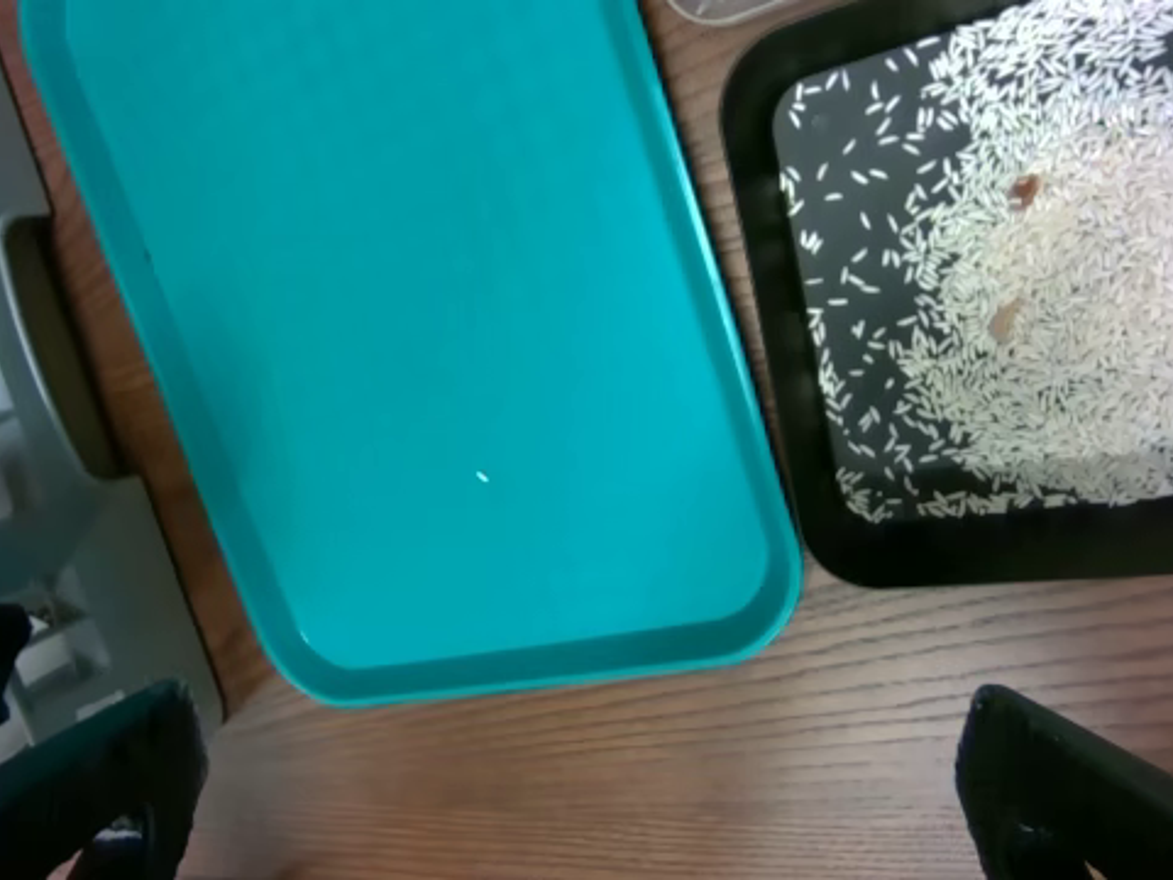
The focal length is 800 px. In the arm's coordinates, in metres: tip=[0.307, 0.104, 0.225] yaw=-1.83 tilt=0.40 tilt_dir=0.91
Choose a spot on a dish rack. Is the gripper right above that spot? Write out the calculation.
Dish rack: at (72, 561)
Where the gripper would land: (803, 376)
Offset right in the image ≈ -0.368 m
Offset up in the image ≈ -0.121 m
Image right, in the arm's axes = (cos(yaw), sin(yaw)) = (cos(-1.83), sin(-1.83)) = (-0.256, -0.967)
Image up, in the arm's axes = (-sin(yaw), cos(yaw)) = (0.967, -0.256)
Move = offset right × image right + offset up × image up = -0.368 × (-0.256, -0.967) + (-0.121) × (0.967, -0.256) = (-0.023, 0.387) m
New position = tip + move = (0.307, 0.104) + (-0.023, 0.387) = (0.284, 0.491) m
Distance to move = √((-0.023)² + 0.387²) = 0.388 m
Lined up (within 0.02 m)? 0.388 ≥ 0.02, so no
